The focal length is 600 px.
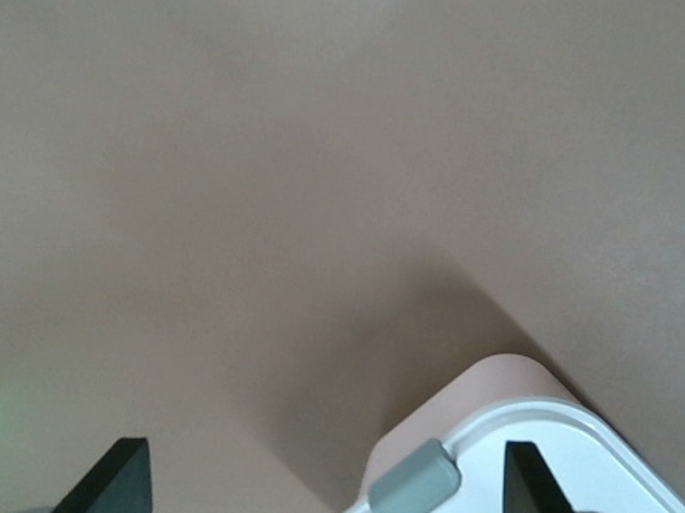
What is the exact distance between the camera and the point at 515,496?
0.138 metres

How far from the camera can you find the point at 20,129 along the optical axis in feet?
1.746

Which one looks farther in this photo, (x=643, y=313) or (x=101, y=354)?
(x=101, y=354)

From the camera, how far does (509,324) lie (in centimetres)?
52.0

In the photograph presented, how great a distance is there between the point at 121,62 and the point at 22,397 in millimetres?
344

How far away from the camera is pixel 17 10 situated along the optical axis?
1.657 feet

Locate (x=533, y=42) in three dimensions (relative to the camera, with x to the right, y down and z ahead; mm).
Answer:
(149, -167, 459)

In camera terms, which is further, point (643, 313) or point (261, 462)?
point (261, 462)

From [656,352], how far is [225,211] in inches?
15.48

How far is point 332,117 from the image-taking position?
0.494 m

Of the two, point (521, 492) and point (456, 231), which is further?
point (456, 231)

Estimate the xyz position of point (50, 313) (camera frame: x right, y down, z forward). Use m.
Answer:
(-0.276, 0.054, 0.577)

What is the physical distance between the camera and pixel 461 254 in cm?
51.0

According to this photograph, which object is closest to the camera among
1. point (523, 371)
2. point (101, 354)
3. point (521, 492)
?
point (521, 492)

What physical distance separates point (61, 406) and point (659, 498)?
53.0 centimetres

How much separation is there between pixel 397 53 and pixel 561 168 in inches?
6.38

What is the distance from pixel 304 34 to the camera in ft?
1.576

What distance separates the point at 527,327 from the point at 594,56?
0.752ft

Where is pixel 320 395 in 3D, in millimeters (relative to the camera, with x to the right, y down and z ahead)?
(-20, 129, 562)

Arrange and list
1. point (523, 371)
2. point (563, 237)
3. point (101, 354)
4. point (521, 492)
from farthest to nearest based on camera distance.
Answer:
point (101, 354) > point (563, 237) > point (523, 371) > point (521, 492)

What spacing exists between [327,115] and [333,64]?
0.041m

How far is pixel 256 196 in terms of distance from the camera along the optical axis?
520mm

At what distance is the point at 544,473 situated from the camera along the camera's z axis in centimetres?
12.9
